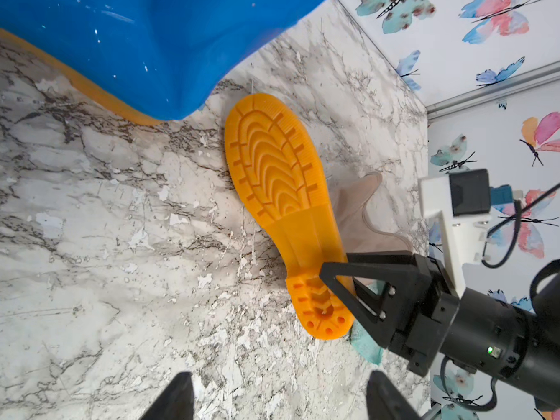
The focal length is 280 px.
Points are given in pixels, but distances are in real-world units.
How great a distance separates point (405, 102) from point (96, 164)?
68.0 cm

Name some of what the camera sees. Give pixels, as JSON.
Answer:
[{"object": "beige boot", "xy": [358, 218]}]

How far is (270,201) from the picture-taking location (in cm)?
27.8

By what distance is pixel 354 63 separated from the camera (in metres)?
0.52

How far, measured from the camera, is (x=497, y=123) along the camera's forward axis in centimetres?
72.7

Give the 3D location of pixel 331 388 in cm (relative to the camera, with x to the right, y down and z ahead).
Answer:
(7.3, 24.0, 39.5)

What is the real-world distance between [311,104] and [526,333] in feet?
1.13

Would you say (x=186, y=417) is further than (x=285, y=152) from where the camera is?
No

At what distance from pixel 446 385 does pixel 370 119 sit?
64.2cm

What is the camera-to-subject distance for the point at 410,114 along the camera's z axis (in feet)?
2.32

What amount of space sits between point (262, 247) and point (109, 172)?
170mm

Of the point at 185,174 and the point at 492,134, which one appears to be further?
the point at 492,134

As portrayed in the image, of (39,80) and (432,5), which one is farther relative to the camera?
(432,5)

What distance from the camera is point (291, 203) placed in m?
0.27

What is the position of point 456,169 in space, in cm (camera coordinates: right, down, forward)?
(47.5, -10.1, 77.2)

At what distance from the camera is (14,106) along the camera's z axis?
0.610 ft

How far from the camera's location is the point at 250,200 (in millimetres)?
285

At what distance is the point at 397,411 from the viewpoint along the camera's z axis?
0.07 metres
